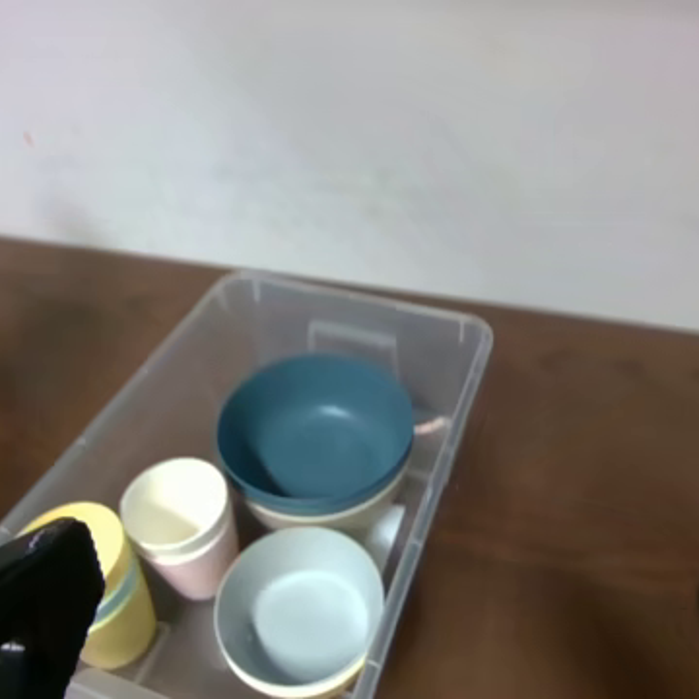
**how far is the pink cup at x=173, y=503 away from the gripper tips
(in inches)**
16.8

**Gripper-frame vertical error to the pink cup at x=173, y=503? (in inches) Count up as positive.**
-9.3

